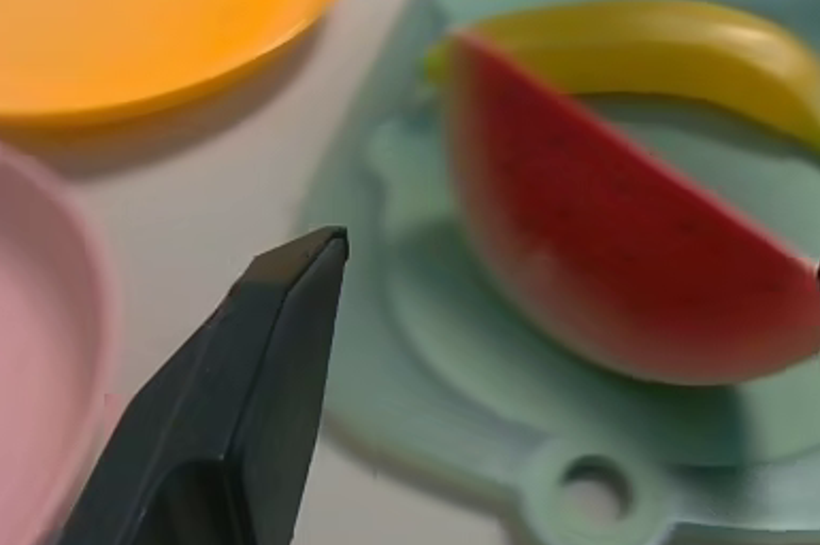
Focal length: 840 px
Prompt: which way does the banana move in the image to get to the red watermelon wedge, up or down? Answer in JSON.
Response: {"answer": "down"}

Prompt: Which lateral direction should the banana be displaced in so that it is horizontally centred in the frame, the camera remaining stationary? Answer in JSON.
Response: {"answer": "left"}

